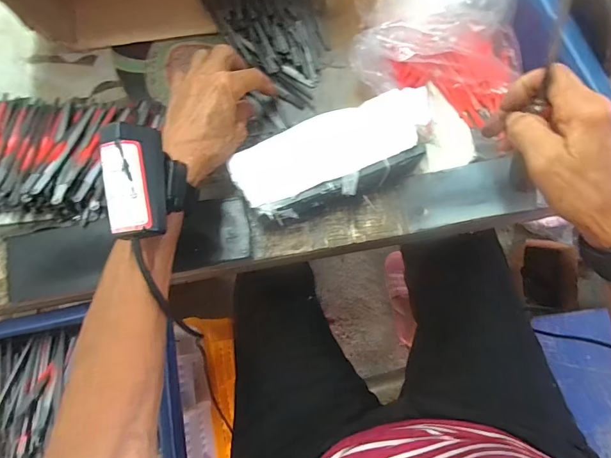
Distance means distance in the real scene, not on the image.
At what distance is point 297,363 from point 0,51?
46.3 centimetres

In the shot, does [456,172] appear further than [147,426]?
Yes

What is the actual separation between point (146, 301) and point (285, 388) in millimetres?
239

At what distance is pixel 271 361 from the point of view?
452mm

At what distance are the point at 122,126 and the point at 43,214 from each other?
0.18 m

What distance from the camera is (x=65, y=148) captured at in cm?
34.5

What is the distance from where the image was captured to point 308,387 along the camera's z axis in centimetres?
43.8

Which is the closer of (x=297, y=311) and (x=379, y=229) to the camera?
(x=379, y=229)

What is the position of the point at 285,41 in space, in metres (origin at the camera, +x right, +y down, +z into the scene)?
(-0.019, -0.184, 0.382)

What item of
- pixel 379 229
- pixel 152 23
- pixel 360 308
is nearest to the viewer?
pixel 379 229

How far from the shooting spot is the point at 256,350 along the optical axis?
0.46 m

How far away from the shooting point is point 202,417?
63.7 cm

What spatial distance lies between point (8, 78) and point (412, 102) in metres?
0.39

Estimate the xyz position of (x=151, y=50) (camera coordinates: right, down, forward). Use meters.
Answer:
(-0.161, -0.187, 0.405)

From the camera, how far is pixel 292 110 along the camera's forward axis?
1.245 feet

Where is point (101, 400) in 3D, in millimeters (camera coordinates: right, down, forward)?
(-117, 99, 219)

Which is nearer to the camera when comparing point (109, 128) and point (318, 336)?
point (109, 128)

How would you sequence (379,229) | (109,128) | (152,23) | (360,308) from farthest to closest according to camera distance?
(360,308), (152,23), (379,229), (109,128)

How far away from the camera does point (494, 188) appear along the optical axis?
0.35m

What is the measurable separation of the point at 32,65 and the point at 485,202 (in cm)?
46.9

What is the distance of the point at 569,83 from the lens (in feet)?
0.81

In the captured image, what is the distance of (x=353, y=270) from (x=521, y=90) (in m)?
0.73

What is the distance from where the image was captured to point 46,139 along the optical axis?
35.2 cm
